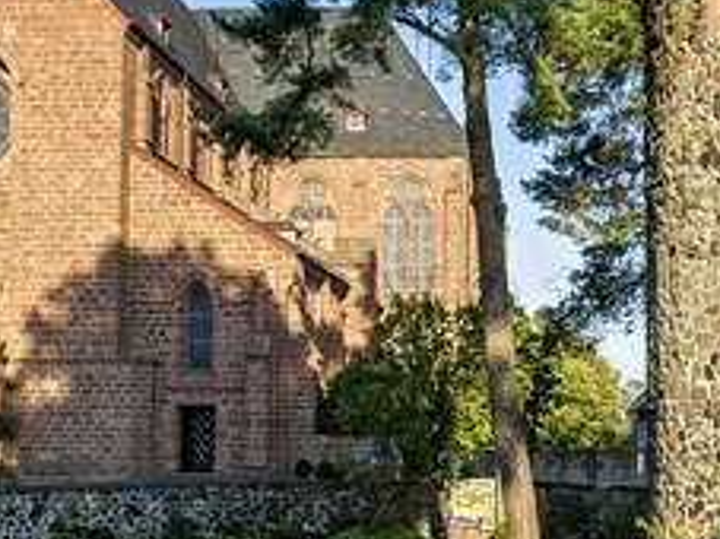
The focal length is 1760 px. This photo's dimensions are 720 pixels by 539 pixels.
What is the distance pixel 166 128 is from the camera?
46786 mm

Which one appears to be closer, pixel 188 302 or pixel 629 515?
pixel 629 515

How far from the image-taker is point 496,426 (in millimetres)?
23950

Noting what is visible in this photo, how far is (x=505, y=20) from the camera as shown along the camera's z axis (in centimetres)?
2280

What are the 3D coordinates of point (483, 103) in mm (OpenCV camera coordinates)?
(1697, -2286, 24042)

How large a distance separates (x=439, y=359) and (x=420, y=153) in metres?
31.8

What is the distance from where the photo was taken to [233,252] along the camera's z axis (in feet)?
135

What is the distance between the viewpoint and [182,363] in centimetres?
4140

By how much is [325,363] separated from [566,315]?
12784 millimetres

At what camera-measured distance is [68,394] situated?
4031cm

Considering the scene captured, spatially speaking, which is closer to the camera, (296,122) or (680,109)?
(680,109)

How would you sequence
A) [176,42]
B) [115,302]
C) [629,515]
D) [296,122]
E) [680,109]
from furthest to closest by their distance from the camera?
[176,42] → [115,302] → [629,515] → [296,122] → [680,109]

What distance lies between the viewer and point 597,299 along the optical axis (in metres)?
34.6

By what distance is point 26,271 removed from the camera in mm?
40876

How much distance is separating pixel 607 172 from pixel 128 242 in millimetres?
12251

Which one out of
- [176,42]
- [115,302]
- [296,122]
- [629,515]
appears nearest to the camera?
[296,122]

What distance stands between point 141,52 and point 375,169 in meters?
23.5

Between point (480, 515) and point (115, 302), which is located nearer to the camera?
point (480, 515)

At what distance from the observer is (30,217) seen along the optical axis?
41157 mm

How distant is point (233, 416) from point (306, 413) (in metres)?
1.67

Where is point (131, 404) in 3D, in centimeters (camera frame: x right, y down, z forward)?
(-506, 298, 4020)

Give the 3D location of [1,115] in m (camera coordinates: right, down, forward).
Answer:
(-8.41, -3.65, 42.08)

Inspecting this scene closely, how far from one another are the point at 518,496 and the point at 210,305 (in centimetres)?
1926
